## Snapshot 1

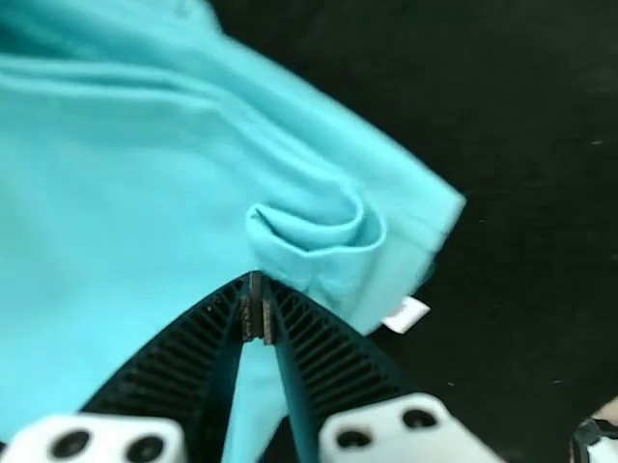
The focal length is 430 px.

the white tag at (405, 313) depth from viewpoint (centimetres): 16.5
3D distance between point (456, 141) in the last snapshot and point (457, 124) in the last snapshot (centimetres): 0.6
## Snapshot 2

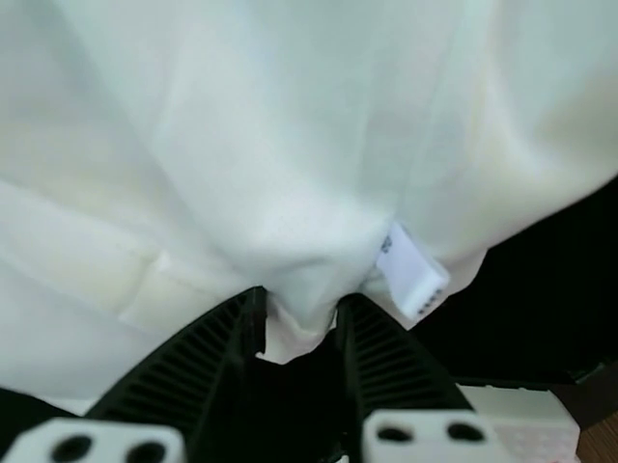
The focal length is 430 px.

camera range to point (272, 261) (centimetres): 13.8
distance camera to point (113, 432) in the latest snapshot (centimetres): 7.8
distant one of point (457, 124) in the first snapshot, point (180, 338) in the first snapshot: point (457, 124) in the first snapshot
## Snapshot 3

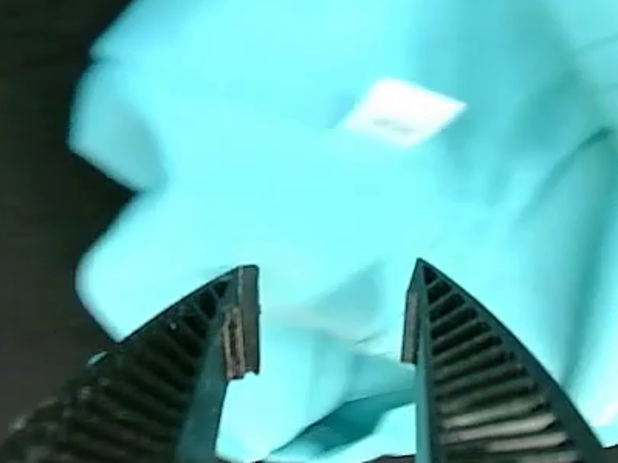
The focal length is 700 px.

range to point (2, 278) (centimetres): 18.9
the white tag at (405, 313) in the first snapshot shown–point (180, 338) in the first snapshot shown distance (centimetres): 9.2
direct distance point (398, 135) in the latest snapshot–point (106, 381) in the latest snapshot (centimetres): 8.8
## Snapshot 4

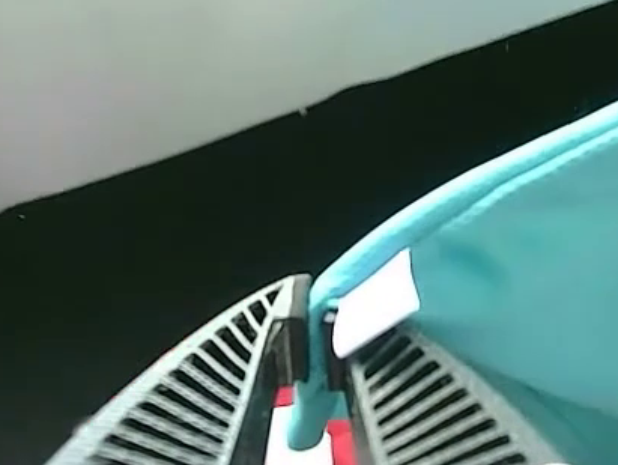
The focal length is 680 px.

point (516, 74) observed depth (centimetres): 56.3
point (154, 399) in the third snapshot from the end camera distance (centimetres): 9.2
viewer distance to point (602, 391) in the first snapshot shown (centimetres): 16.4
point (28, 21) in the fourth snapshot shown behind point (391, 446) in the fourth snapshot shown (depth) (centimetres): 44.3
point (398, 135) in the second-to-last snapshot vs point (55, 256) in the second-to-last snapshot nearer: point (398, 135) in the second-to-last snapshot
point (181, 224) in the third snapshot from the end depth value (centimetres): 14.3
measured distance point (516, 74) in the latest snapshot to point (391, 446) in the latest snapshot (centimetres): 52.6
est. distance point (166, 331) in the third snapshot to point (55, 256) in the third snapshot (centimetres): 8.4
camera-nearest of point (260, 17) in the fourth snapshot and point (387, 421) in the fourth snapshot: point (387, 421) in the fourth snapshot
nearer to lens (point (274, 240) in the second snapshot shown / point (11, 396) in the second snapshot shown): point (274, 240) in the second snapshot shown
